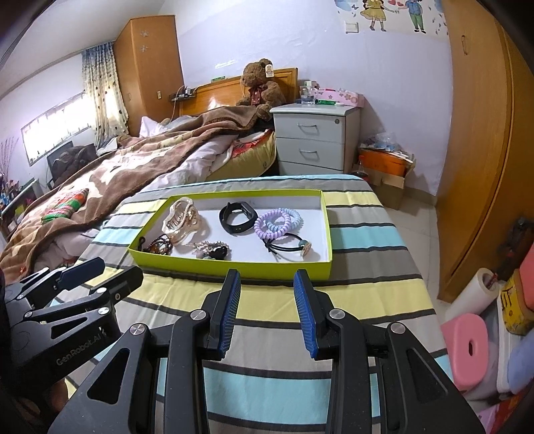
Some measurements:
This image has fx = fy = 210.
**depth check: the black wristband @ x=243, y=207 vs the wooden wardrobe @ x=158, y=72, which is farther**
Comparing the black wristband @ x=243, y=207 with the wooden wardrobe @ x=158, y=72, the object at greater depth is the wooden wardrobe.

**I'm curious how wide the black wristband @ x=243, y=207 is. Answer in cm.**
Edge to edge, the black wristband @ x=243, y=207 spans 5.4 cm.

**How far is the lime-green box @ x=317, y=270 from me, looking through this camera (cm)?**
The lime-green box @ x=317, y=270 appears at a camera distance of 20.8 cm.

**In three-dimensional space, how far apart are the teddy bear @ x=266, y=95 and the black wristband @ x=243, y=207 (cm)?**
As the crow flies, the teddy bear @ x=266, y=95 to the black wristband @ x=243, y=207 is 100.7 cm.

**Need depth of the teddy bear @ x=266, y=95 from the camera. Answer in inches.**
The depth of the teddy bear @ x=266, y=95 is 40.4 in.

